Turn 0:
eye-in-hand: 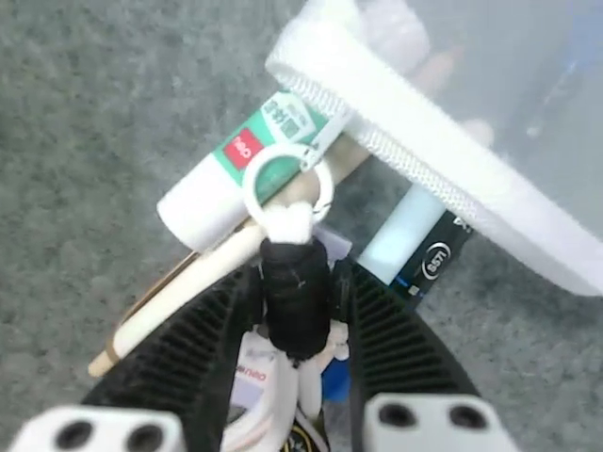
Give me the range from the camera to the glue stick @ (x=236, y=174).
4.2 inches
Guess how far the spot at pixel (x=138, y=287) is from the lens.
5.1 inches
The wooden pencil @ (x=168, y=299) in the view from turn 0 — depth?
4.9 inches
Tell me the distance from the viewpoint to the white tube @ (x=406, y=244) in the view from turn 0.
4.6 inches
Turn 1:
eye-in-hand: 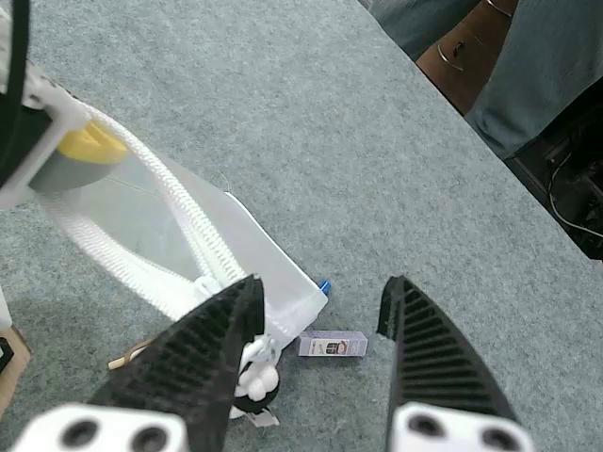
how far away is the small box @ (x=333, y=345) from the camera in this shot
13.9 inches
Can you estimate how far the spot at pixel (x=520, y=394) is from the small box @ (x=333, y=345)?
7.4 inches
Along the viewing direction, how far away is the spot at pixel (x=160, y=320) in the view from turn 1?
13.2 inches
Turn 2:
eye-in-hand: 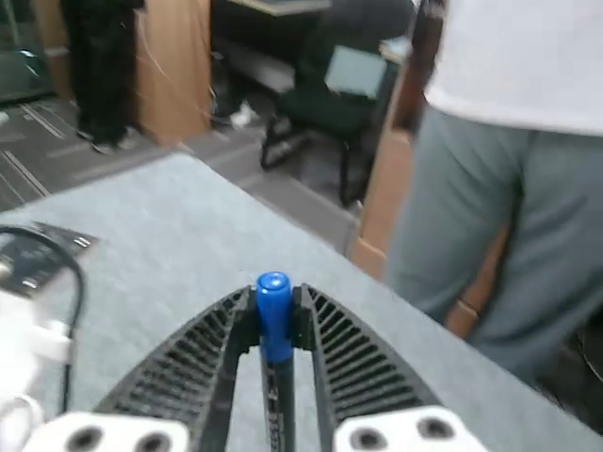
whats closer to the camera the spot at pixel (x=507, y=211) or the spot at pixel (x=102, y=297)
the spot at pixel (x=102, y=297)
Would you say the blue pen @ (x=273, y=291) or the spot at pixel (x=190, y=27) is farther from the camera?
the spot at pixel (x=190, y=27)
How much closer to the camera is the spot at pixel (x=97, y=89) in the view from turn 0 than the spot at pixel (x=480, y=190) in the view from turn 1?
14.1 inches
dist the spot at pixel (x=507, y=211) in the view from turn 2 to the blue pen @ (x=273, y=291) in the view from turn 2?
23.6 inches
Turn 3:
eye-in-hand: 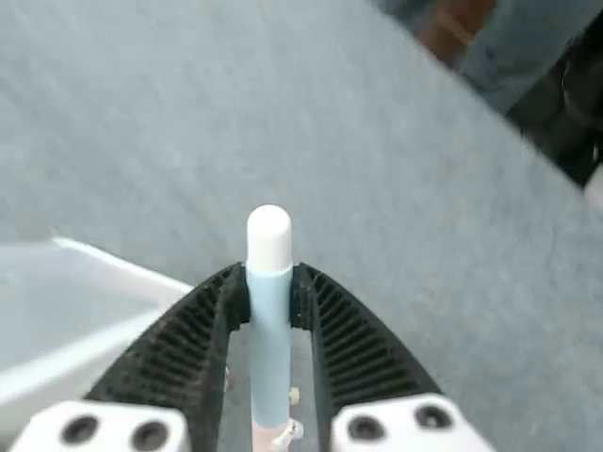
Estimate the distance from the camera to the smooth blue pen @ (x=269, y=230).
4.9 inches
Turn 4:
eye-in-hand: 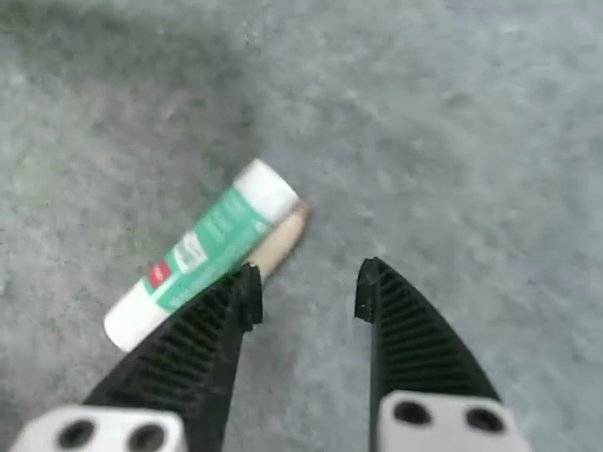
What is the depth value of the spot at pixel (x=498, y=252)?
6.2 inches
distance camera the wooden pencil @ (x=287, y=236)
5.7 inches
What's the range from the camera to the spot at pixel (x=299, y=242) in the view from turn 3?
13.1 inches
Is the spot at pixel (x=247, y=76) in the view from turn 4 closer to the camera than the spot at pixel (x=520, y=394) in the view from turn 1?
yep
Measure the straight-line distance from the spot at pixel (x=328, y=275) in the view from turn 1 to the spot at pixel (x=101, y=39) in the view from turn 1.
12.4 inches
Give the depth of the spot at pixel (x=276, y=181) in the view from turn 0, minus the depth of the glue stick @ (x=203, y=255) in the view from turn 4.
-1.2 inches
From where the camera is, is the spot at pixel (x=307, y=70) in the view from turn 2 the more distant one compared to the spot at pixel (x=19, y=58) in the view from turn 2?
nope
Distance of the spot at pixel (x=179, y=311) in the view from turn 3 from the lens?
4.3 inches
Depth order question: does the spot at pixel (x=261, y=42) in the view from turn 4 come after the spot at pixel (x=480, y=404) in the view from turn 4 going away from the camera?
yep
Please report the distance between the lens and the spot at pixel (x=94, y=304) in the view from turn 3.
11.5 inches
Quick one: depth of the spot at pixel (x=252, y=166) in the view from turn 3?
13.4 inches
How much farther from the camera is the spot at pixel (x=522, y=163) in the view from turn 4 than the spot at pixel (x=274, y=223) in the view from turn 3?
1.1 inches
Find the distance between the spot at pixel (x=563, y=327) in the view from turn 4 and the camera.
6.3 inches
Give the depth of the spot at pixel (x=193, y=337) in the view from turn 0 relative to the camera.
3.9 inches
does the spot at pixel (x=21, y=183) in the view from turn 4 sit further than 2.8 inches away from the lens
yep
